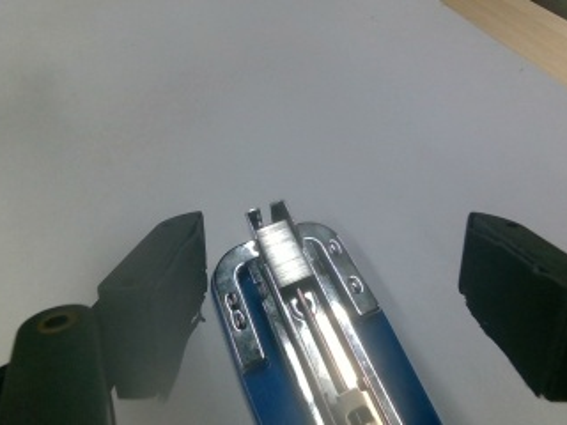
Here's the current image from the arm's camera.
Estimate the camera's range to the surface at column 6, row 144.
Somewhere near 229 millimetres.
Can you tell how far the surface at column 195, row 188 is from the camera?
Looks like 197 millimetres.
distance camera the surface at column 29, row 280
That's 173 millimetres.
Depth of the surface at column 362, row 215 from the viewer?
It's 179 millimetres away.
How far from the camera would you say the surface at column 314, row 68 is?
Looks like 250 millimetres.
